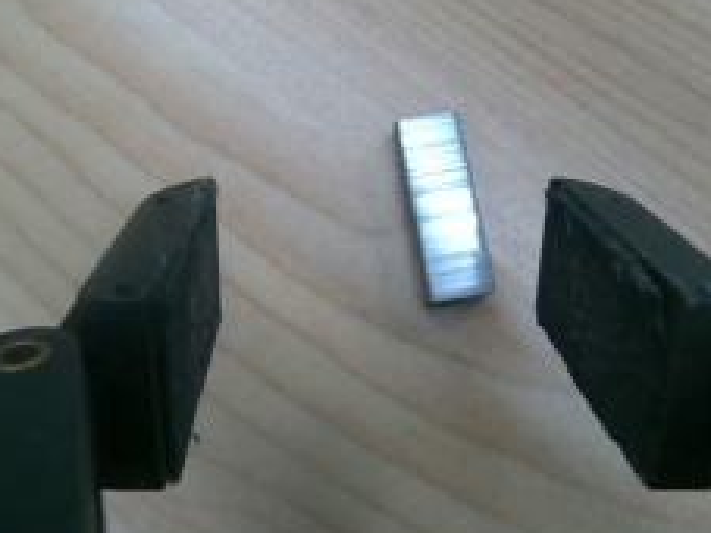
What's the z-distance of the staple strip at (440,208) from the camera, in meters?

It's 0.131 meters away.

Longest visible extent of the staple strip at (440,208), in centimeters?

Estimated 3.6 centimeters.

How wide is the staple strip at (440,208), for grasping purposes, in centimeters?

1.3 centimeters, roughly.

